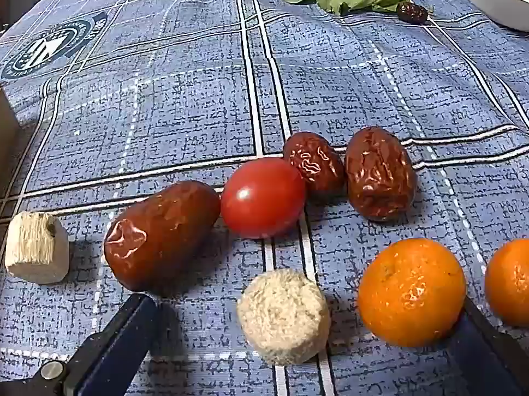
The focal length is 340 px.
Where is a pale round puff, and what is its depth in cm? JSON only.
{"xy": [283, 316], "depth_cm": 8.3}
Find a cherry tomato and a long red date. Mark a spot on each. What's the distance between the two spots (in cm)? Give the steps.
Cherry tomato: at (262, 198), depth ≈ 11.4 cm
Long red date: at (160, 234), depth ≈ 10.3 cm
Gap across the image ≈ 3.5 cm
Depth gap = 11.4 - 10.3 = 1.1 cm
Straight-line distance = sqrt(gap across the image^2 + depth gap^2) = sqrt(3.5^2 + 1.1^2) = 3.7 cm
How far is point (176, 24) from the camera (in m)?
0.250
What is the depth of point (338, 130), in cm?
16.7
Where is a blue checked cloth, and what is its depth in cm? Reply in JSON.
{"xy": [193, 94], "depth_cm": 18.0}
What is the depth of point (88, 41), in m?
0.251
